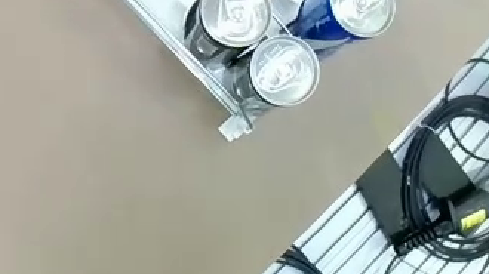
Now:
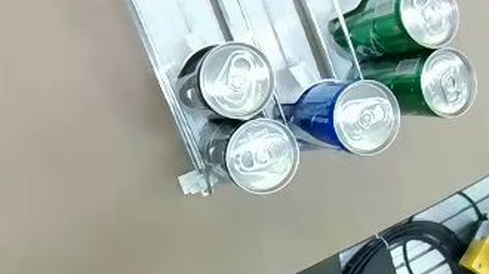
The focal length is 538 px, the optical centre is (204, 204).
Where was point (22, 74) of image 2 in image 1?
[37, 80]
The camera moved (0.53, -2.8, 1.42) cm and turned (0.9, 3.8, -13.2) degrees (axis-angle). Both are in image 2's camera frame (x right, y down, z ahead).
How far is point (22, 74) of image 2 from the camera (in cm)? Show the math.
In image 1: (37, 80)
Lens distortion: too large to triangulate
Estimated depth ~ 44.5 cm
